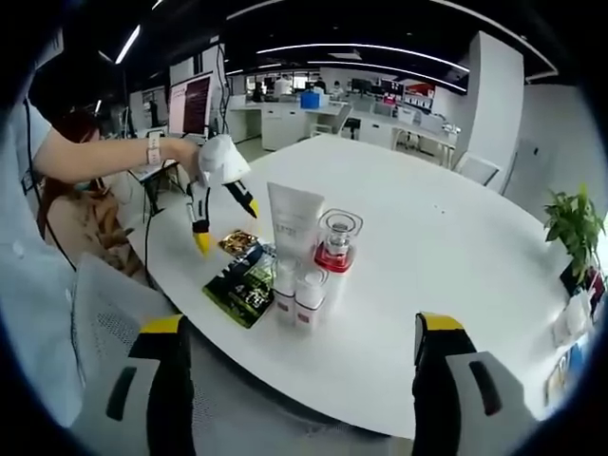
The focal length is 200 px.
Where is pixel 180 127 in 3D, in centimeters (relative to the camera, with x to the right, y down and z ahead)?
(-45.3, -36.9, 57.3)

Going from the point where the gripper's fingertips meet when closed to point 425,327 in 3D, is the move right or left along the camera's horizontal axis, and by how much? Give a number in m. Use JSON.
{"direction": "right", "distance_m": 0.046}

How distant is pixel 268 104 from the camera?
2.821m

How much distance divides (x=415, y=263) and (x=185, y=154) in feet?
1.532

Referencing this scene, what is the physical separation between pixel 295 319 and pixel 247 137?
384.8 centimetres

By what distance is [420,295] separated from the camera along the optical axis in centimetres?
29.0

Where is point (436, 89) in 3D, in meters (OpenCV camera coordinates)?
(3.251, -3.335, 3.143)

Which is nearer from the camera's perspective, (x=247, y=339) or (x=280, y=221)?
(x=280, y=221)

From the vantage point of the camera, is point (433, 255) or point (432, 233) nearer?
point (433, 255)

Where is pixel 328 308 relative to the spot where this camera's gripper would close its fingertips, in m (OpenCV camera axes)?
(0.021, 0.045, 0.104)

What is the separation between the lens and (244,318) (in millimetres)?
260

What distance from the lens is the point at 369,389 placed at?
18.0cm

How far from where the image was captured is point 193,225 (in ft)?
0.967

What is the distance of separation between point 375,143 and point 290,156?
5.843 ft

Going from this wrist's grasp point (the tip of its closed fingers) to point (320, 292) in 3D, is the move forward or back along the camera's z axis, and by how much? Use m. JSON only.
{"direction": "forward", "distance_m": 0.064}

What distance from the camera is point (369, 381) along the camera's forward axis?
0.619ft

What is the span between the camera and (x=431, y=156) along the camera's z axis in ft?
10.897

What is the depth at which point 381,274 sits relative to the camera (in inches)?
13.06

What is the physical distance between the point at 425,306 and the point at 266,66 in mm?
5738

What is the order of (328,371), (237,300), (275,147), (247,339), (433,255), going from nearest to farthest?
(328,371), (247,339), (237,300), (433,255), (275,147)

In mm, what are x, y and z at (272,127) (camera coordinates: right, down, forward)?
(-452, -1498, 2728)

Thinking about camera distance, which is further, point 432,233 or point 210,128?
point 210,128

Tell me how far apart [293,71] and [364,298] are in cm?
571.1

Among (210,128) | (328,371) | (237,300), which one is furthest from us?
(210,128)

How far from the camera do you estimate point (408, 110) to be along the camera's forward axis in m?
2.182

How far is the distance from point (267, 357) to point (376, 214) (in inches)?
15.93

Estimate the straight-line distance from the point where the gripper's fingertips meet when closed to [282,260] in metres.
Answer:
0.083
